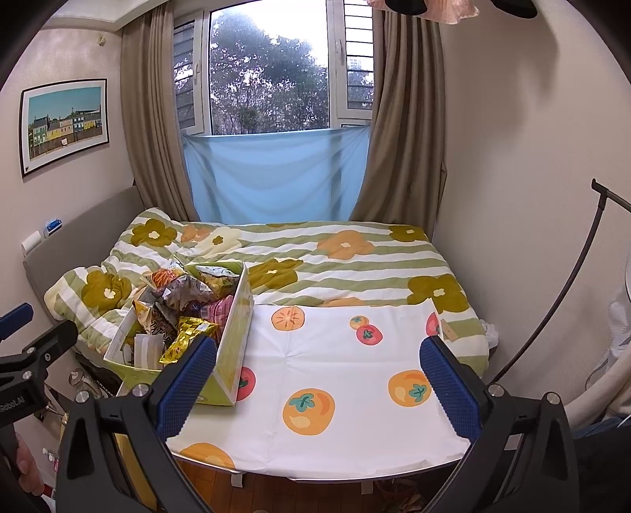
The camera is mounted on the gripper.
Input: How far away does the spot at pixel x=122, y=226 sit from the point where this was shot, in millimetres?
Output: 1177 mm
Input: Is the spot at pixel x=357, y=80 at a shallower depth than the spot at pixel x=303, y=339? Write 1 for yes and 0 for no.
Output: 0
Input: The spot at pixel x=175, y=302 and the spot at pixel x=286, y=439: which of them is farther from the lens?
Output: The spot at pixel x=175, y=302
Input: Check: the spot at pixel x=325, y=209 nearer than 800 mm to camera? Write 1 for yes and 0 for no.
Output: 0
Input: I'd like the distance from the camera to the spot at pixel x=510, y=180. Use millimetres.
Output: 679 mm
Input: how far apart the spot at pixel x=175, y=302 and the spot at pixel x=357, y=80
Use millimetres.
Output: 1632 mm
